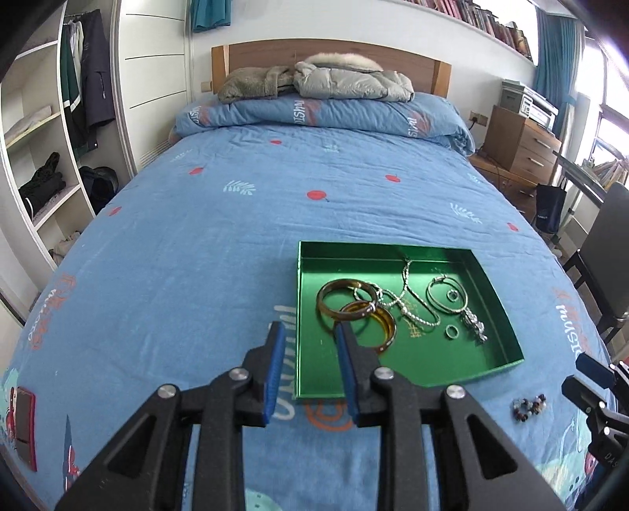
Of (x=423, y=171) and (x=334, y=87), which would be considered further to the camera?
(x=334, y=87)

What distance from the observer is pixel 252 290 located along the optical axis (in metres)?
0.320

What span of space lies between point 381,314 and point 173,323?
0.887ft

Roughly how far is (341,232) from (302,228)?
0.224 feet

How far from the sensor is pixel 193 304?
298mm

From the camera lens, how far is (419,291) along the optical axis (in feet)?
1.076

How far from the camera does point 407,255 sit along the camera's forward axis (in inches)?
14.30

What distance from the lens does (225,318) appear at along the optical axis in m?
0.287

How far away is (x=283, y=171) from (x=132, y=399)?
590 mm

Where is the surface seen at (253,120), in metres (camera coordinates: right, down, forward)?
(-0.272, -0.681, 0.970)

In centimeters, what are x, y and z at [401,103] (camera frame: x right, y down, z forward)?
(44.7, -80.0, 93.7)

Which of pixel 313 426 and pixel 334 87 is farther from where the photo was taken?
pixel 334 87

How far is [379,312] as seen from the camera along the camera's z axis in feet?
0.960

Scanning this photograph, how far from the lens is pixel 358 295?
0.320 m

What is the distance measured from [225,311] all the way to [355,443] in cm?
22.0

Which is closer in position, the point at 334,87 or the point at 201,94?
the point at 334,87

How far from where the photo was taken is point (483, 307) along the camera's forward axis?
1.002 feet

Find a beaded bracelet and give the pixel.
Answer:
(528,407)
